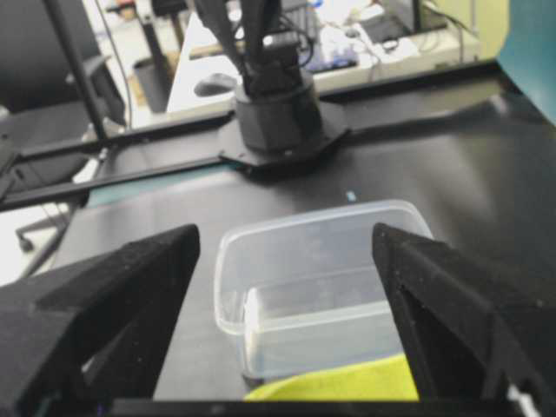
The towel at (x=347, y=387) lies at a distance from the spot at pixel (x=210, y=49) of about 1039 mm.
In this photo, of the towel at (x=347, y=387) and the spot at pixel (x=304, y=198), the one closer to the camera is the towel at (x=347, y=387).
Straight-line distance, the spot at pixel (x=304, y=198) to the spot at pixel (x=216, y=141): 239 mm.
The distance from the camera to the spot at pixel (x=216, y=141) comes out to 887 mm.
